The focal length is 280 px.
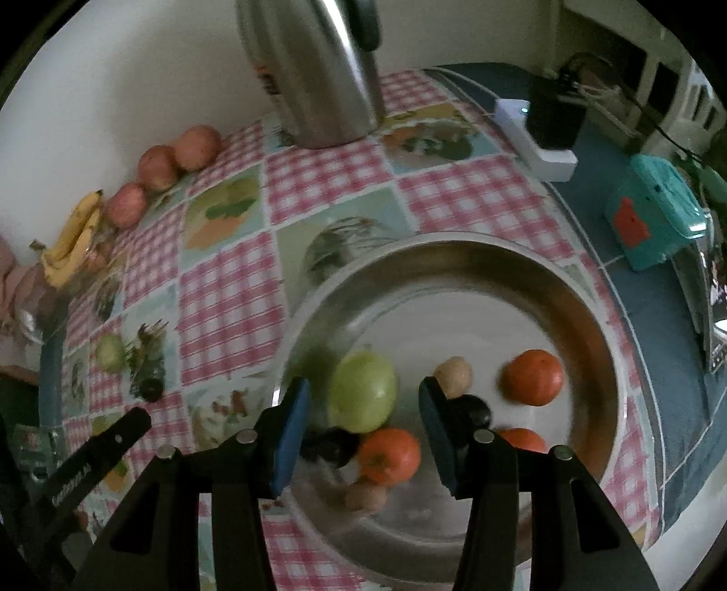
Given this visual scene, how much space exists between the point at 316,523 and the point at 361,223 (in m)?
0.228

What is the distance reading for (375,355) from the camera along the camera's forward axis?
0.164m

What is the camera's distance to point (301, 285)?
221mm

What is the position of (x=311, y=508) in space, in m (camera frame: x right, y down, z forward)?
(-0.032, 0.123, 0.143)

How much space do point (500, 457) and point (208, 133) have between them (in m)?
0.454

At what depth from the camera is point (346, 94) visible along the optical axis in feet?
0.715

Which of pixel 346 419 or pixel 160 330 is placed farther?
pixel 160 330

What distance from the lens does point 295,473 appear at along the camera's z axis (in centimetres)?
15.3

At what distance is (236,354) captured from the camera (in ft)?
0.702

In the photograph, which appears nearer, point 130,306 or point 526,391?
point 526,391

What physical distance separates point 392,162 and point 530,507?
314mm

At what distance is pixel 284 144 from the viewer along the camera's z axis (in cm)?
29.6

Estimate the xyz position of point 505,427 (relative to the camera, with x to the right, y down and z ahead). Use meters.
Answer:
(0.095, 0.076, 0.157)

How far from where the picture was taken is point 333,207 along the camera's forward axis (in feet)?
0.786

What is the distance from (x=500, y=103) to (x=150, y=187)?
49.9cm

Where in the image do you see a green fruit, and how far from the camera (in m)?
(362, 392), 0.152 m

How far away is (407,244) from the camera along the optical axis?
0.576ft

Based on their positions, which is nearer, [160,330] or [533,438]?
[533,438]
